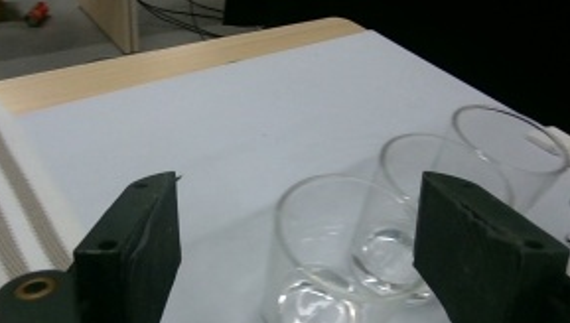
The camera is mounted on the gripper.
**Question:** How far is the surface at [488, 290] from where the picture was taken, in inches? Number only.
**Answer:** 3

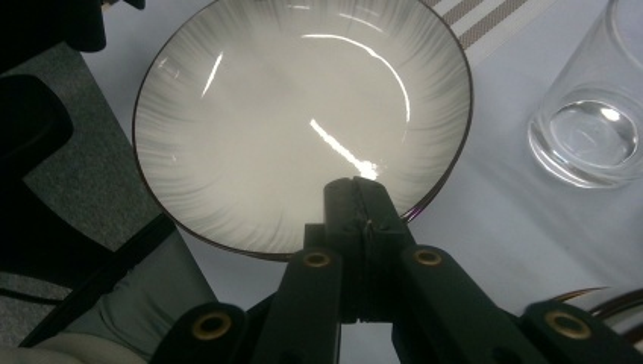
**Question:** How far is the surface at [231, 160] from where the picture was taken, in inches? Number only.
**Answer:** 8

